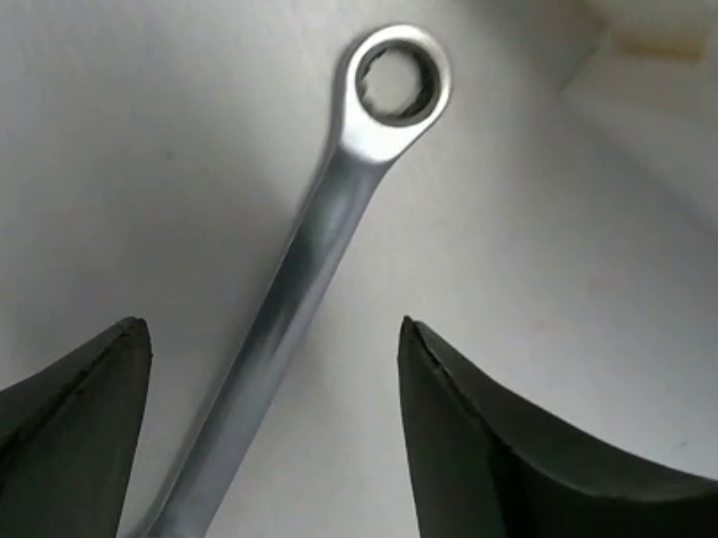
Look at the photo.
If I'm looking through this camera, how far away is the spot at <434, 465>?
4.5 in

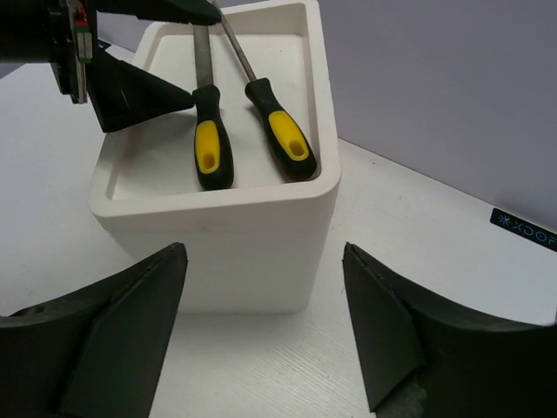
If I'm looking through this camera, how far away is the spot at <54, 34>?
8.0 in

